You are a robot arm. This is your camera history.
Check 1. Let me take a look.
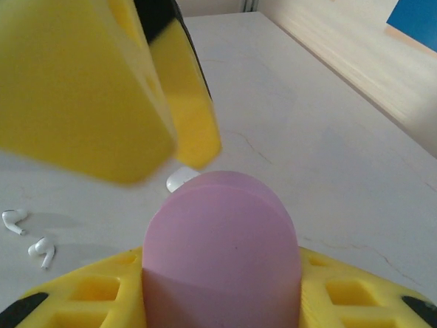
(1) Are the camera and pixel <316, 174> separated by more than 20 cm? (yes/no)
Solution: Yes.
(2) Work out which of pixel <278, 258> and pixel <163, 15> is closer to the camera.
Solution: Pixel <278, 258>.
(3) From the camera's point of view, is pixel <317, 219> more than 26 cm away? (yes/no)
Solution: Yes.
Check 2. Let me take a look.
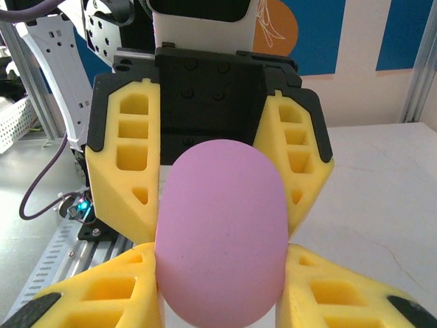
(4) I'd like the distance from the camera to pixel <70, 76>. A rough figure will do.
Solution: 42 cm.
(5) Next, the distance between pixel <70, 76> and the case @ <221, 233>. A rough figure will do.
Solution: 43 cm.
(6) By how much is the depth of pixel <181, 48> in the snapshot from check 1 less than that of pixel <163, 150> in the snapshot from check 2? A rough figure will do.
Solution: 4 cm.
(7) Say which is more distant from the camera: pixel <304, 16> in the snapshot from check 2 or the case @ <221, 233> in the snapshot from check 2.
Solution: Pixel <304, 16> in the snapshot from check 2.
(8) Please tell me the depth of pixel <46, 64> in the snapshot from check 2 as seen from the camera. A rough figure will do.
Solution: 39 cm.
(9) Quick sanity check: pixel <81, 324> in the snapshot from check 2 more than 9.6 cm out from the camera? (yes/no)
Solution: No.
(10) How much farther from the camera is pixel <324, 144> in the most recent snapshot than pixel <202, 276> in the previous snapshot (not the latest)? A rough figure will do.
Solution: 5 cm.
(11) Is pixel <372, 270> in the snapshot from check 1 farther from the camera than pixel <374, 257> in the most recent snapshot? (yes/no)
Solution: No.
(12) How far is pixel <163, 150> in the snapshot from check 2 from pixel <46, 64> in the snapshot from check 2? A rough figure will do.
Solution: 34 cm.
